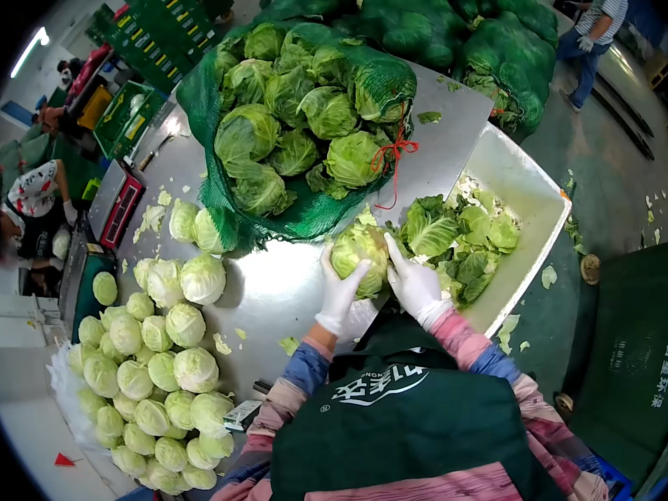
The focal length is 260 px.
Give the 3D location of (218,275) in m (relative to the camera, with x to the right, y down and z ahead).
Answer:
(-0.290, 0.061, 0.591)

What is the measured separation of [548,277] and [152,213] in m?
2.014

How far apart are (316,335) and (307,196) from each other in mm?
371

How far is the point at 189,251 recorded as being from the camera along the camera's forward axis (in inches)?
27.74

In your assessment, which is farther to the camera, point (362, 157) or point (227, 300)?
point (227, 300)

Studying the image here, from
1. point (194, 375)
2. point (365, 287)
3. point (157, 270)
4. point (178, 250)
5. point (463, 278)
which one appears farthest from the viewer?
point (463, 278)

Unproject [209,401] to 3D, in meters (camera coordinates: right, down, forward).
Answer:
(-0.329, 0.384, 0.521)

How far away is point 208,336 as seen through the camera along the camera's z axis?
0.643 meters

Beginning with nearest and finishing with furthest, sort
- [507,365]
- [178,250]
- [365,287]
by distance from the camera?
[507,365] < [365,287] < [178,250]

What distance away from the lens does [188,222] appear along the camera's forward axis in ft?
2.026

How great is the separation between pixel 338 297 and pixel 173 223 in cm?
51.0

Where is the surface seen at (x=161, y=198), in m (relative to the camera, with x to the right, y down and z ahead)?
(-0.628, -0.190, 0.760)

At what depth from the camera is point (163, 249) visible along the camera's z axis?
74.8 centimetres

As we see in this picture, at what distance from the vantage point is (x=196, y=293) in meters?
0.552

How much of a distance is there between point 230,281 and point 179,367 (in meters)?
0.277

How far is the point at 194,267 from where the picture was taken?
548 millimetres

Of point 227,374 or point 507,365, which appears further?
point 227,374

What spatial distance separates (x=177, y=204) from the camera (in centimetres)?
74.3

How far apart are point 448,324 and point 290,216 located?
1.485ft

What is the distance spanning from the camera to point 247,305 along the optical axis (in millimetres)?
641

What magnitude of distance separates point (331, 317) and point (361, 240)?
13.4 cm

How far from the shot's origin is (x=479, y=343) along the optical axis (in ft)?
1.044

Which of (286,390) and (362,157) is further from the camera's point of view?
(362,157)
